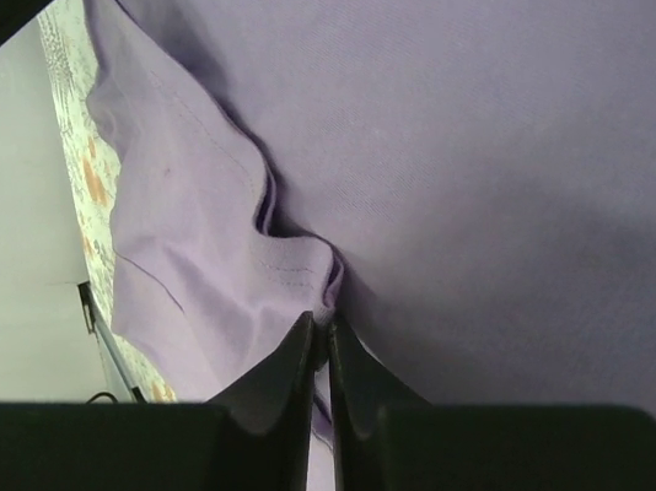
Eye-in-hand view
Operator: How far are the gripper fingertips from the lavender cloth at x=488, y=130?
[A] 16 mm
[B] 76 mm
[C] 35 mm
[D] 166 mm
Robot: [B]
